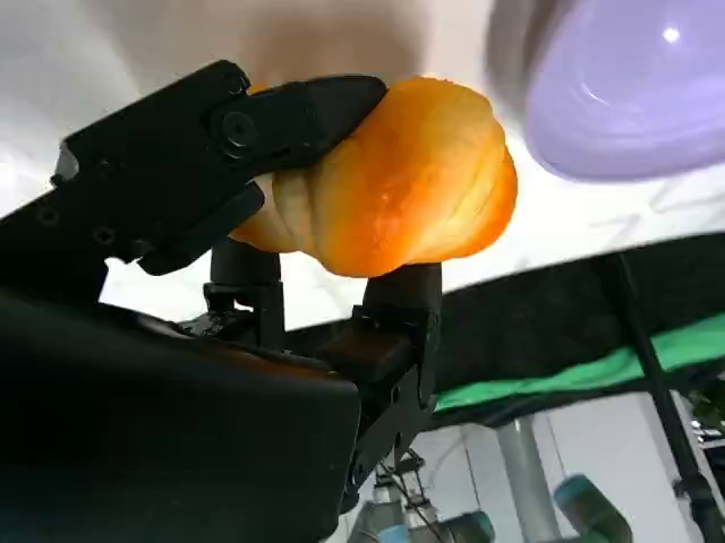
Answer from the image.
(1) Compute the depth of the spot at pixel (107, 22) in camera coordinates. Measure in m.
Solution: 0.137
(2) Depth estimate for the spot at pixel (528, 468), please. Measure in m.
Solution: 1.515
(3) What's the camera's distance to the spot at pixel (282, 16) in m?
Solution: 0.145
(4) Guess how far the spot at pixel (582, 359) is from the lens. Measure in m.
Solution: 0.670
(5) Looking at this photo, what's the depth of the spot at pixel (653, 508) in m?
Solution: 1.801
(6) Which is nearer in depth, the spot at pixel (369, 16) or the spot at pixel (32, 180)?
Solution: spot at pixel (369, 16)
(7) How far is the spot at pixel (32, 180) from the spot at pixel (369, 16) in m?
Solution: 0.166
